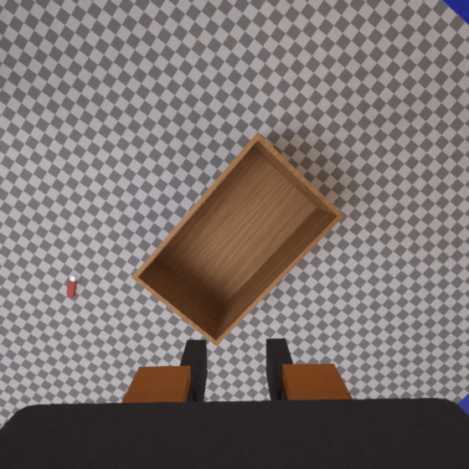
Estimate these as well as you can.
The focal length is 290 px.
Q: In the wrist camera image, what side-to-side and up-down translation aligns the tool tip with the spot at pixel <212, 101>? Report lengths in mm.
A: 28 mm to the left, then 164 mm up
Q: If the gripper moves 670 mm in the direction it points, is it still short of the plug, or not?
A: No
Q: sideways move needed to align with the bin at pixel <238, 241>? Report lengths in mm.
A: 5 mm to the right
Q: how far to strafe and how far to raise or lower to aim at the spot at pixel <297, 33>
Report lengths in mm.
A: 76 mm to the right, then 241 mm up
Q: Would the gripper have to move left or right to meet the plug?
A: Left
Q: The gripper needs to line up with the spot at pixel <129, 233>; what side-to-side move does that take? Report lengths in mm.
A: 143 mm to the left
